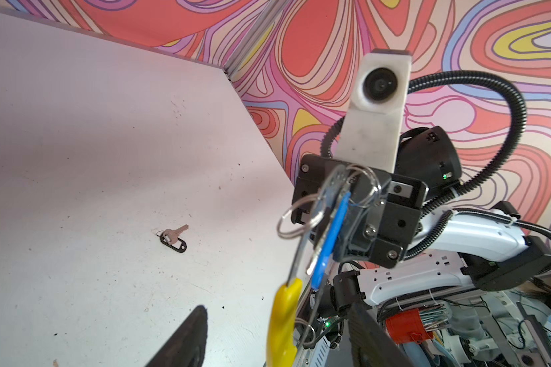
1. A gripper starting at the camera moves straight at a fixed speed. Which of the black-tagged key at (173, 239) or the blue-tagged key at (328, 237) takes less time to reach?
the blue-tagged key
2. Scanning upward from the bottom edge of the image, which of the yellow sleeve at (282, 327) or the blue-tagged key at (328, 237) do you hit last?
the blue-tagged key
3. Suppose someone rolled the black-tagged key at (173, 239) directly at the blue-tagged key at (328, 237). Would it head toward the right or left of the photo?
right
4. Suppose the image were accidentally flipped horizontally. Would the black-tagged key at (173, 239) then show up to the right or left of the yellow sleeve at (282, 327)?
right
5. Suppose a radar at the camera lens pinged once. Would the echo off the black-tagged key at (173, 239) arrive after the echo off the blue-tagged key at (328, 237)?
yes
